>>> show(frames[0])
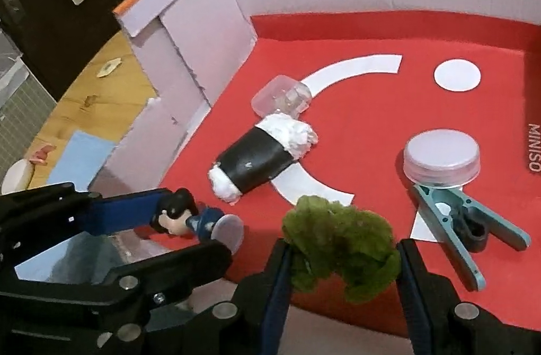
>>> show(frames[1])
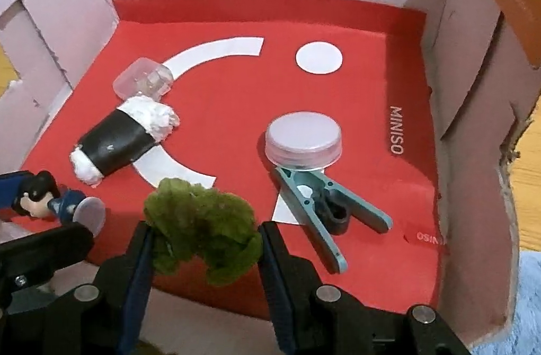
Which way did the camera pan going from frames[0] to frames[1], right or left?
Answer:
Right.
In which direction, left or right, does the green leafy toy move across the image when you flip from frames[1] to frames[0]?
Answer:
Right.
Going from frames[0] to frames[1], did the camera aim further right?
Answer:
Yes.
